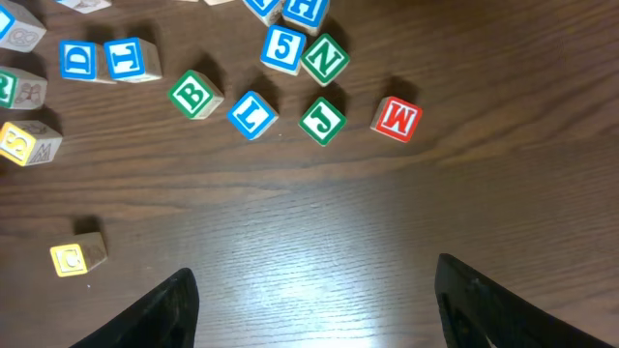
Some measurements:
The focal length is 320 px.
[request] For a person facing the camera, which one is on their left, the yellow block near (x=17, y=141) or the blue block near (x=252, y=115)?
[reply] the blue block
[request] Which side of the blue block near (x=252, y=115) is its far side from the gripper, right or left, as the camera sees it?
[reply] left
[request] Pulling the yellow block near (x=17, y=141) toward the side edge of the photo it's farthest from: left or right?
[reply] right
